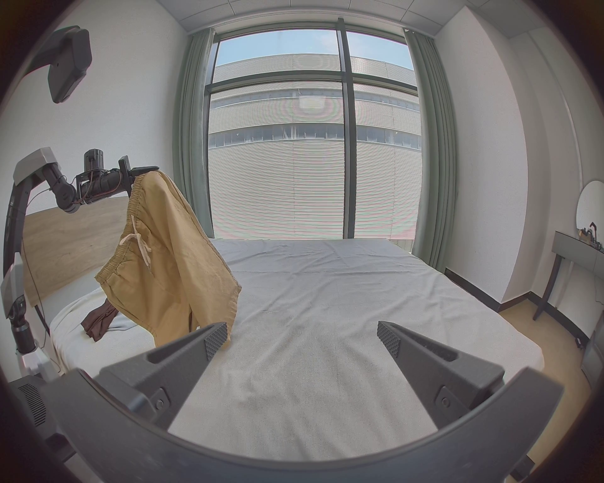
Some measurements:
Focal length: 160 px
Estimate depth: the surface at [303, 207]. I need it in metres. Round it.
1.5 m.
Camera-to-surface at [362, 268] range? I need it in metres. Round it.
0.8 m.
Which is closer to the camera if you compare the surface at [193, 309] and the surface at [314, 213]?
The surface at [193, 309].
